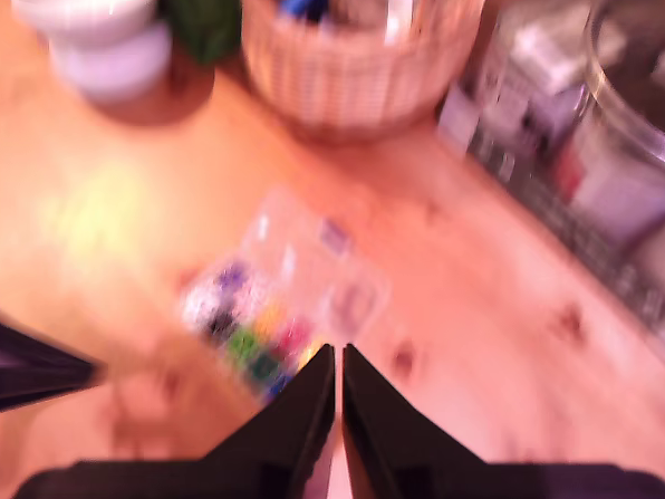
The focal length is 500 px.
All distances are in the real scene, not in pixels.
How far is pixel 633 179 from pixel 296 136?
0.290 m

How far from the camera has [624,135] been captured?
35.8cm

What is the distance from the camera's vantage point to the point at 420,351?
1.343 feet

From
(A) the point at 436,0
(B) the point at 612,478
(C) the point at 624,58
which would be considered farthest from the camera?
(A) the point at 436,0

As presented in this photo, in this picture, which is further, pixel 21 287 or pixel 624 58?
pixel 21 287

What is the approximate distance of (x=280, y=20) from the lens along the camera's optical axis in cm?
38.5

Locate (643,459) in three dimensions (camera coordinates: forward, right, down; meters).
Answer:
(0.379, 0.233, 0.158)

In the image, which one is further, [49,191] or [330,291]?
[49,191]

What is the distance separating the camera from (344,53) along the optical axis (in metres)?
0.385

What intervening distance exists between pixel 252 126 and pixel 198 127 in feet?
0.175

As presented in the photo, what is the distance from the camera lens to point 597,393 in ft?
1.311

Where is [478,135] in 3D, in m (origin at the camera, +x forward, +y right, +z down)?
(0.463, 0.133, -0.104)

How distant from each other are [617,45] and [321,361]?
1.278 feet

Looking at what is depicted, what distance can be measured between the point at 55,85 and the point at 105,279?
22.8 cm

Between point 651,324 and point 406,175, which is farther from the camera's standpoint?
point 406,175

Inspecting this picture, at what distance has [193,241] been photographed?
44.4 centimetres

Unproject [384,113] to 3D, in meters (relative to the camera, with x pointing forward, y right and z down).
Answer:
(0.453, 0.046, -0.122)

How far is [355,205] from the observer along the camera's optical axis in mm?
465

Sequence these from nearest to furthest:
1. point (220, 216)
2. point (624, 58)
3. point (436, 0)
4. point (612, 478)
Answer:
1. point (612, 478)
2. point (624, 58)
3. point (436, 0)
4. point (220, 216)

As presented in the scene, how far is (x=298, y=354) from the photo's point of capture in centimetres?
39.8

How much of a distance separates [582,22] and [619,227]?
0.532 feet

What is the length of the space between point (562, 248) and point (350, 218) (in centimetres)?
19.0

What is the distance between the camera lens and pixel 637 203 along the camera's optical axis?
38.0 centimetres
